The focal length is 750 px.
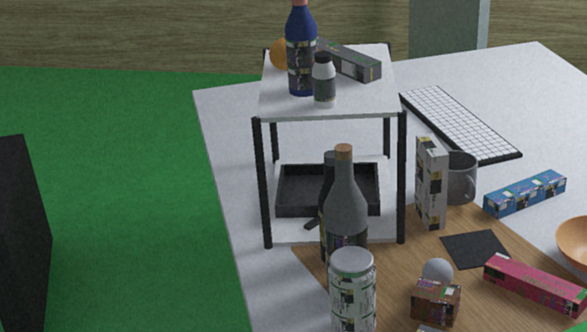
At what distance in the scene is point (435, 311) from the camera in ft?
4.134

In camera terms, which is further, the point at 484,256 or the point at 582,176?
the point at 582,176

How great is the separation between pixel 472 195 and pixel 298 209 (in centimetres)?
36.2

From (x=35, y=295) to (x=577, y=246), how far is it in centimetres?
173.1

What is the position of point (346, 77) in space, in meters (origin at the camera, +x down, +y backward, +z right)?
(-0.177, -1.491, 0.106)

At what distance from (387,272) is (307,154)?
501mm

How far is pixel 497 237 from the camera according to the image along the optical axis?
57.94 inches

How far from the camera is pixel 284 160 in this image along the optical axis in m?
1.784

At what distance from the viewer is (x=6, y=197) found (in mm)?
2309

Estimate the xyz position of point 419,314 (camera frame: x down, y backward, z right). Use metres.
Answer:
(0.257, -1.277, 0.218)

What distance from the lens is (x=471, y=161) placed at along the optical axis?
1.608 m

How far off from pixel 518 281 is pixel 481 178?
0.406 m

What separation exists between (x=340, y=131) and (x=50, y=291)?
1330mm

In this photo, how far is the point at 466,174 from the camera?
155.0 cm

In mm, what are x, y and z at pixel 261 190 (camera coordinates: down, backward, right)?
(46, -1424, -60)

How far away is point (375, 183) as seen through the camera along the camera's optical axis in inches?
63.95

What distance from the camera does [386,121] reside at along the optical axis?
172.6 centimetres

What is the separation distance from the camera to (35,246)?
2.564 m

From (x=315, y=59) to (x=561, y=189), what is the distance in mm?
642
